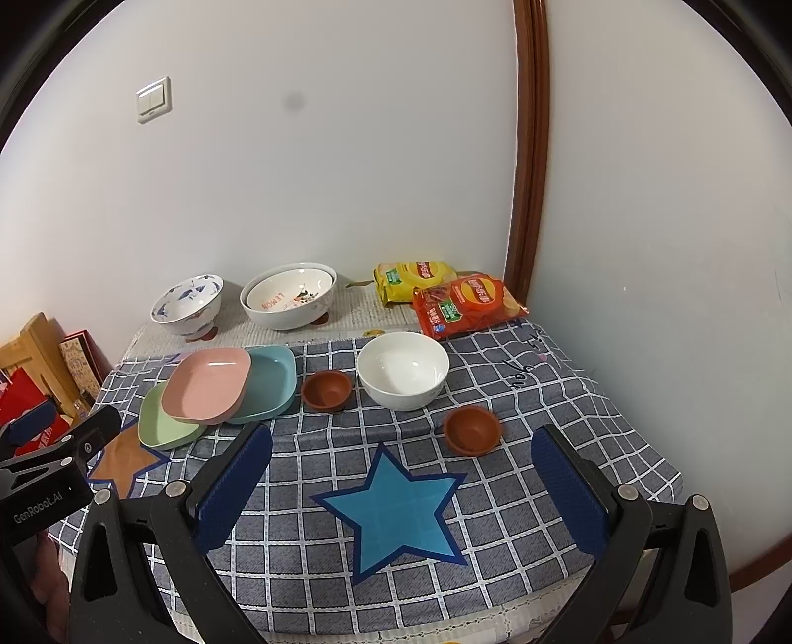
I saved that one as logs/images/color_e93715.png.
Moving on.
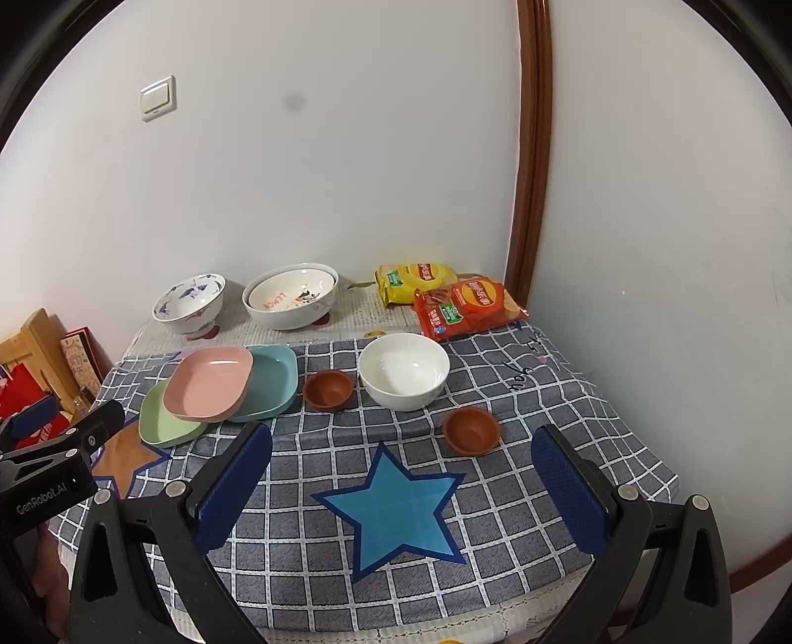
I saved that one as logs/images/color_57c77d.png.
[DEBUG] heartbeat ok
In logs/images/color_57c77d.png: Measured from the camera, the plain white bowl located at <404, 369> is 443 mm away.
